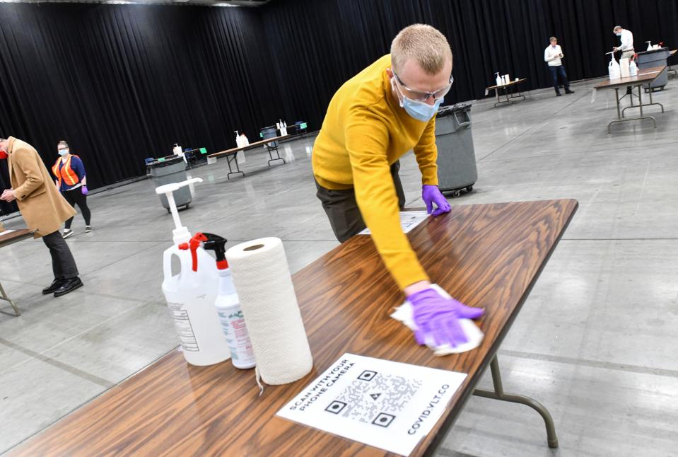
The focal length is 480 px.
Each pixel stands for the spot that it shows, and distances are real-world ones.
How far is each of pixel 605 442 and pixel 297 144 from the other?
47.0 feet

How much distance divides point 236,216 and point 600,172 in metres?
4.16

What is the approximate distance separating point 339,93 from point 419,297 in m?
0.87

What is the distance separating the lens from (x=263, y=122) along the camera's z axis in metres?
18.1

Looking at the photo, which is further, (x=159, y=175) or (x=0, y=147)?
(x=159, y=175)

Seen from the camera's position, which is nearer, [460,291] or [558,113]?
[460,291]

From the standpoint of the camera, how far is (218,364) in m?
1.01

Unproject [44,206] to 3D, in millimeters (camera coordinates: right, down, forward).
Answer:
(-2499, -189, 4062)

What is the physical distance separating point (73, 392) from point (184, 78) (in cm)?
1457

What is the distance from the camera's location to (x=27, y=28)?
39.7 feet

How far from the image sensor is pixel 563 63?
14289mm

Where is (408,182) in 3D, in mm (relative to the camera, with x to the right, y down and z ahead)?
(871, -582, 6027)

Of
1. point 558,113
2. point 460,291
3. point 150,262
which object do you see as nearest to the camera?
point 460,291

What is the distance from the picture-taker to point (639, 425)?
1.52 m

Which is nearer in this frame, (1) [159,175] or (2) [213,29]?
(1) [159,175]

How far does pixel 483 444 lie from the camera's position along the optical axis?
5.22ft

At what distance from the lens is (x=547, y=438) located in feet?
5.01

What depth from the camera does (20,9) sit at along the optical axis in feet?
39.3

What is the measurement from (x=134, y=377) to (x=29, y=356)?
2667 mm

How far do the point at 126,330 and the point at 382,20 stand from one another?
1595 centimetres

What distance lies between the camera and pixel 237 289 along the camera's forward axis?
80 cm

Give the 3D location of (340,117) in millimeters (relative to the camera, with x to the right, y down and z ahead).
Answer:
(5, -369, 1598)

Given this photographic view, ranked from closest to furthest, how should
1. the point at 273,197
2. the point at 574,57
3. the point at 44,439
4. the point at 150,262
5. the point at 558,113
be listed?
the point at 44,439 < the point at 150,262 < the point at 273,197 < the point at 558,113 < the point at 574,57
